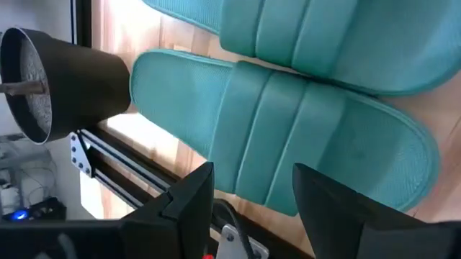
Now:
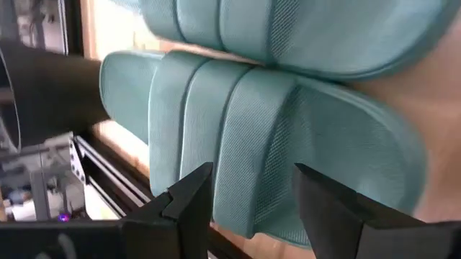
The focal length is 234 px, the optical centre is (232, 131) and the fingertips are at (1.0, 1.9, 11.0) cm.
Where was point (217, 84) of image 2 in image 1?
[288, 95]
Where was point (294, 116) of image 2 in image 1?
[343, 123]
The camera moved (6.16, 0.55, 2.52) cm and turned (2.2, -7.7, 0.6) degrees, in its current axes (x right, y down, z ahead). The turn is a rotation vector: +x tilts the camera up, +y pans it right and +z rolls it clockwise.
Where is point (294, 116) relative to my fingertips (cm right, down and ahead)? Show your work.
Same point in image 1: (343, 123)
Lens distortion: small
Corrected for the turn = (343, 123) rotated by (-2.2, 7.7, -0.6) degrees = (384, 130)
Disparity in x = 384 − 294 = 90 px
Pixels from centre = 384 − 232 = 152 px
Depth = (focal length × move right − pixels from centre × move ahead) / disparity = (234 × 6.16 − 152 × 2.52) / 90 = (1441.44 − 383.04) / 90 = 1058.4 / 90 = 11.8 cm
Right of the camera = (x − centre x) × depth / focal length = (294 − 232) × 11.8 / 234 = 3.1 cm
Down from the camera = (y − centre y) × depth / focal length = (116 − 131) × 11.8 / 234 = -0.8 cm
From the fingertips = (right, down, depth) − fingertips = (3.1, -0.8, 11.8) − (1.0, 1.9, 11.0) = (2.1, -2.7, 0.8) cm
Would the fingertips close on that exact spot? no
